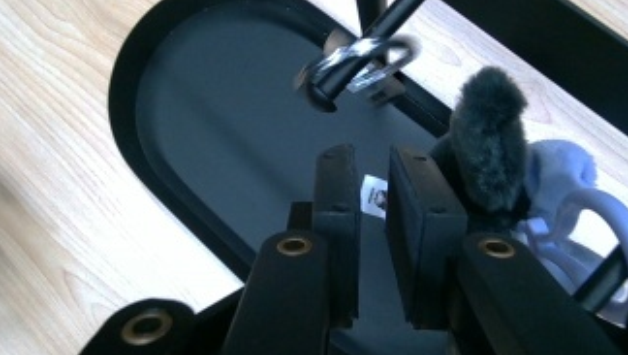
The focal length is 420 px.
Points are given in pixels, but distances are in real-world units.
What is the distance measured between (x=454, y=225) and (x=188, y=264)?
240mm

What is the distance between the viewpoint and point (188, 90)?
298 mm

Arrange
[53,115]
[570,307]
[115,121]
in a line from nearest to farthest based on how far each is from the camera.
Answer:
[570,307] < [115,121] < [53,115]

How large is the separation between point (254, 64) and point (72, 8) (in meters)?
0.16

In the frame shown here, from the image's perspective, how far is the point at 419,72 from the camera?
0.28 m

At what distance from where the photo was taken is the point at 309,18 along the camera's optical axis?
285 mm

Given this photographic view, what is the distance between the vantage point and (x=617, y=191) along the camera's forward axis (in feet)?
0.81

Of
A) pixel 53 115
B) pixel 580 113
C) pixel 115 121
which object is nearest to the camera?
pixel 580 113

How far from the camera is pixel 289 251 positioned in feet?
0.24

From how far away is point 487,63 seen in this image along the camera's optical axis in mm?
270

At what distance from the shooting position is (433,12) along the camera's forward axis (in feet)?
0.92

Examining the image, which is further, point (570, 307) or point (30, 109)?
point (30, 109)

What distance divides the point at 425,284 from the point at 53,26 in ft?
1.17

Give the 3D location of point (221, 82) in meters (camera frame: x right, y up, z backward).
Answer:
(-0.063, 0.066, -0.294)

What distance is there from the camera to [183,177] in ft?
0.96

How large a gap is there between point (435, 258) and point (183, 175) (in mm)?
242

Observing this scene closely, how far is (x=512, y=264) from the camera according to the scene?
0.216ft

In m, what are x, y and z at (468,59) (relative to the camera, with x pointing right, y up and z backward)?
(0.102, 0.078, -0.272)

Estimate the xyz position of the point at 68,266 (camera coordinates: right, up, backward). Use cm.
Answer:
(-16.8, -6.1, -29.9)

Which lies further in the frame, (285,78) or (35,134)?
(35,134)

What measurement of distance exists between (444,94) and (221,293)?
0.20 metres

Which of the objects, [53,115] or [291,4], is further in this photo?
[53,115]

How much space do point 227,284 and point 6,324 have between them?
160mm
